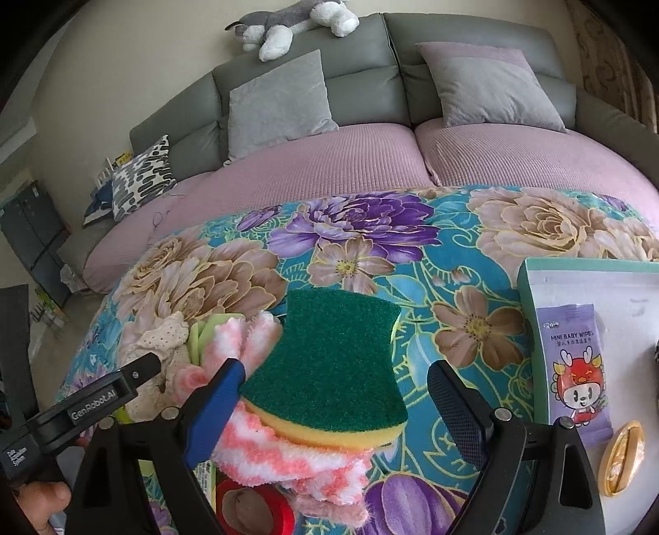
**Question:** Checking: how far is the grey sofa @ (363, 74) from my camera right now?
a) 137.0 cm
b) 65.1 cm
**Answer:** b) 65.1 cm

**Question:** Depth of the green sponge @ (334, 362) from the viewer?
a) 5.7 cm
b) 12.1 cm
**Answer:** b) 12.1 cm

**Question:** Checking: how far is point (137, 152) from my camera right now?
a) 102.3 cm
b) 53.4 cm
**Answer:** a) 102.3 cm

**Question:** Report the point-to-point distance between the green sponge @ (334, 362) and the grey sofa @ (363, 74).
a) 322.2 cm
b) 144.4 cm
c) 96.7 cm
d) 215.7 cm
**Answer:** c) 96.7 cm

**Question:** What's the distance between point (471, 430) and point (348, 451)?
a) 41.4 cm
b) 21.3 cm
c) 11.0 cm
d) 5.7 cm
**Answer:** d) 5.7 cm

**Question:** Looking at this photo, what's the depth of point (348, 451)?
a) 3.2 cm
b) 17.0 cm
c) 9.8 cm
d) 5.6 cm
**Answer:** c) 9.8 cm

